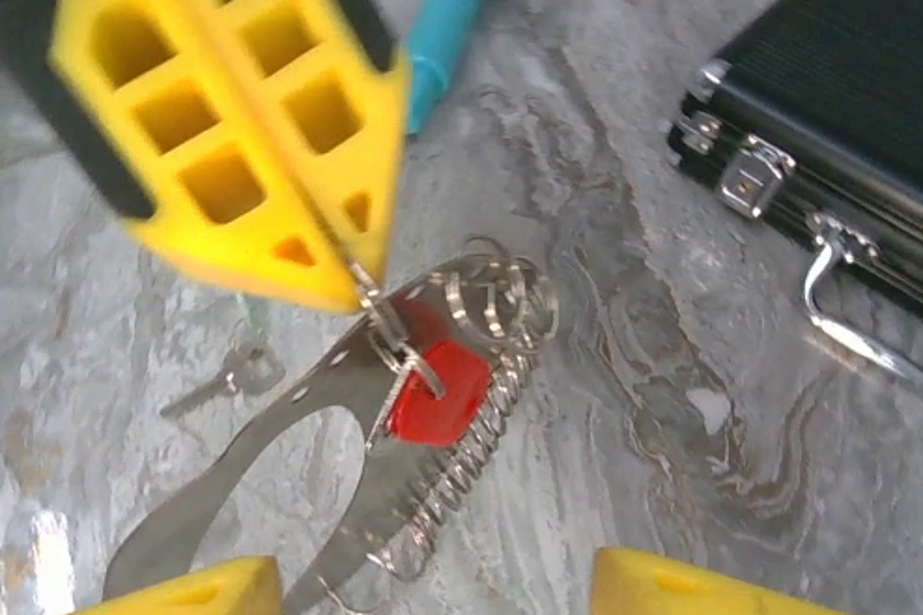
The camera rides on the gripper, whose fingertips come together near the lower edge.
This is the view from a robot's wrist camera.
Q: In the wrist camera image, what side-to-side and up-down translation aligns the tool tip with the case at (877, 86)? Answer in centimeters. Format: JSON Positive means left and up.
A: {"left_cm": -21.5, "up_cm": 2.1}
Q: What's the distance from the claw tips to the loose silvery key at (228, 380)? Answer in centimeters. Format: JSON
A: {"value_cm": 23.7}
Q: From the fingertips, how far forward (along the gripper axis) is the case at (877, 86)? Answer in centimeters. Format: JSON
A: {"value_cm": 29.0}
